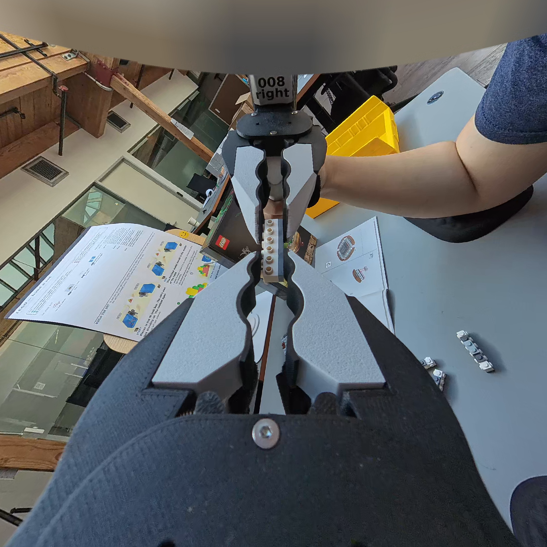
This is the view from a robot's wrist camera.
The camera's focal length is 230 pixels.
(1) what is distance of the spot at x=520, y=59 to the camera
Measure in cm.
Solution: Approximately 18.6 cm.
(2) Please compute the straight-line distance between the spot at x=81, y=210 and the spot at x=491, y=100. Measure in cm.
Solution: My estimate is 524.2 cm.
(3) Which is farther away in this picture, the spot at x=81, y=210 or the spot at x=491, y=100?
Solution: That's the spot at x=81, y=210.
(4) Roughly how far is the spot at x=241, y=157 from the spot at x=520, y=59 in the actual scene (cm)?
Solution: 24.0 cm
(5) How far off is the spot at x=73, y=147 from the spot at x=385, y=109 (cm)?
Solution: Best guess: 570.3 cm.
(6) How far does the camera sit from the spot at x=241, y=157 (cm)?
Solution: 19.7 cm or so.
